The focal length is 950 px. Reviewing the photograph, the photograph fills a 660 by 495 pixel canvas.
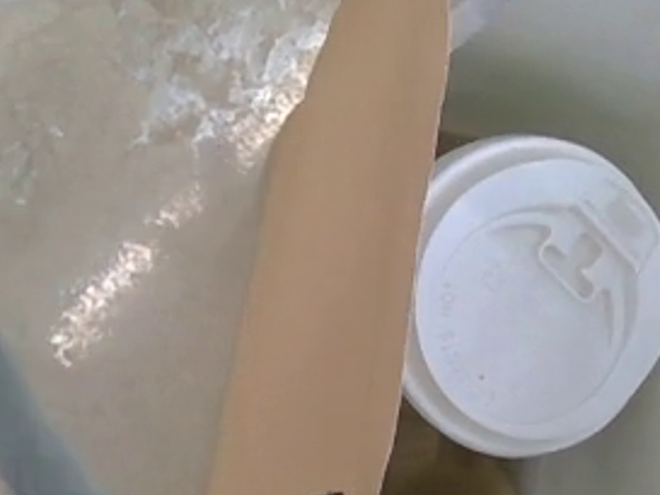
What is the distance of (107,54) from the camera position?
39.0 cm

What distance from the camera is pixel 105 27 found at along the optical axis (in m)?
0.392

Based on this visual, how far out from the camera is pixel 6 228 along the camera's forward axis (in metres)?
0.369

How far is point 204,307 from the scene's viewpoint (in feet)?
1.240

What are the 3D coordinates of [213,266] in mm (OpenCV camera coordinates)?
(-45, 8, 382)

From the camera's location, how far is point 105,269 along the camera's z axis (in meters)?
0.373

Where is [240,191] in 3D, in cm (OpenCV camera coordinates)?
(-3.5, -2.1, 39.1)

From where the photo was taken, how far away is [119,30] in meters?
0.394

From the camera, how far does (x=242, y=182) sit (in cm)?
39.1

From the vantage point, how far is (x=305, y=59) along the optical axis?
1.335 feet

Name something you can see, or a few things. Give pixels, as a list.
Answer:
- takeout coffee (545,327)

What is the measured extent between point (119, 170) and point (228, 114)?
4.9cm
